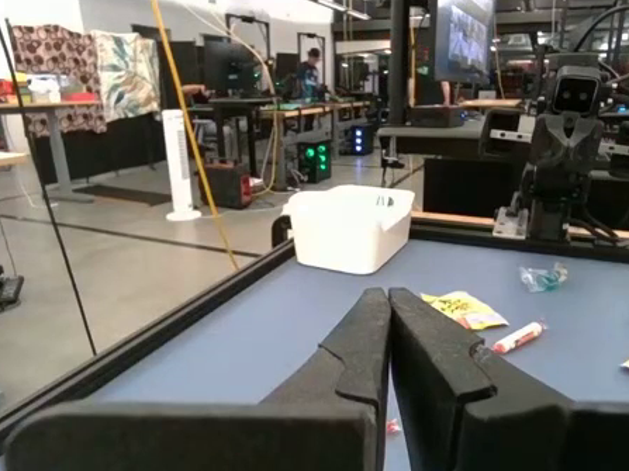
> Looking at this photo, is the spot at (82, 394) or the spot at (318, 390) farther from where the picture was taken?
spot at (82, 394)
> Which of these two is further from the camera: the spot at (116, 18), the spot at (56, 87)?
spot at (116, 18)
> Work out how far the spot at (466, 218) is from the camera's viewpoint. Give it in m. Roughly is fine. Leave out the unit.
0.8
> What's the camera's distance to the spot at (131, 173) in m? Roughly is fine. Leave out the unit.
5.9
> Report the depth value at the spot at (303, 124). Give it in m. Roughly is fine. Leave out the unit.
5.3
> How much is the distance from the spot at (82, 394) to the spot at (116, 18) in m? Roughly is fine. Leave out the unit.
6.2
